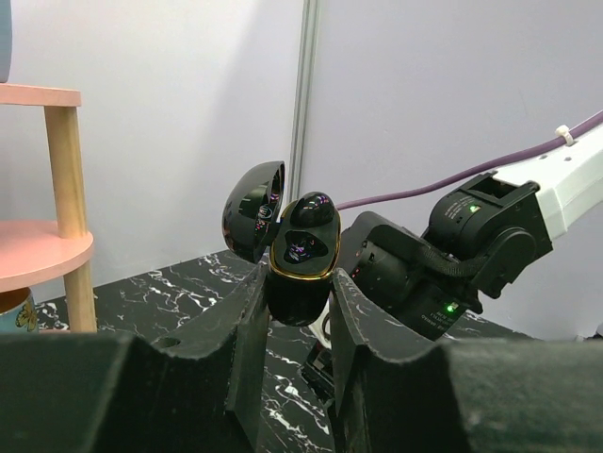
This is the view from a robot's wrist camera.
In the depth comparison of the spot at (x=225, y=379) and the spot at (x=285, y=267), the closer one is the spot at (x=225, y=379).
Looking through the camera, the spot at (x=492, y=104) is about 28 inches away.
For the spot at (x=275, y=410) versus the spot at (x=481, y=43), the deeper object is the spot at (x=481, y=43).
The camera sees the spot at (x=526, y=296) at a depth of 29 inches.
